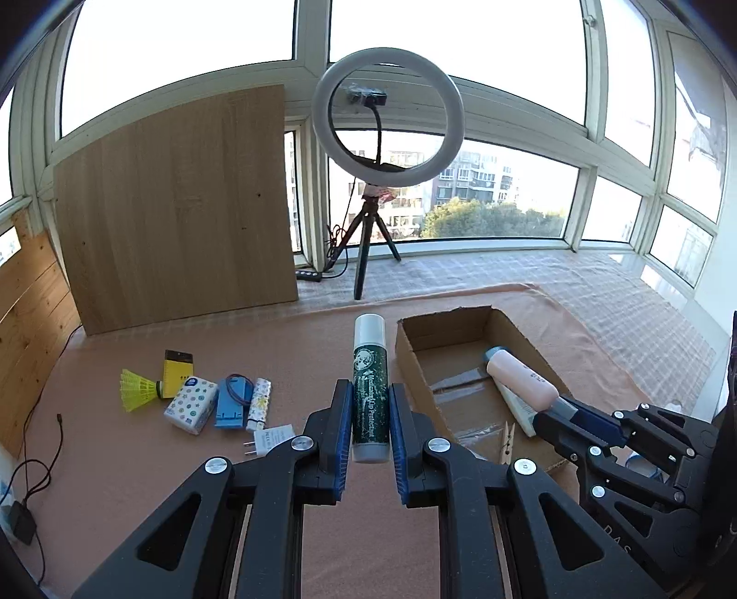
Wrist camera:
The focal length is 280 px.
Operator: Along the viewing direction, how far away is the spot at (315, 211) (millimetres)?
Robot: about 541 millimetres
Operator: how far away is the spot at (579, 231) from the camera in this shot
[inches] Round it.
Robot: about 31 inches
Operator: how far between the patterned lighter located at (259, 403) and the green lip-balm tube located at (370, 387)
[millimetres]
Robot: about 264 millimetres
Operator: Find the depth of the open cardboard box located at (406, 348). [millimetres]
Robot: about 349 millimetres
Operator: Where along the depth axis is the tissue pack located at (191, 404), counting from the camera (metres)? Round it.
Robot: about 0.29 metres
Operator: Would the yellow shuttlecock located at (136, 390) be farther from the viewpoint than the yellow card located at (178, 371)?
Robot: nope
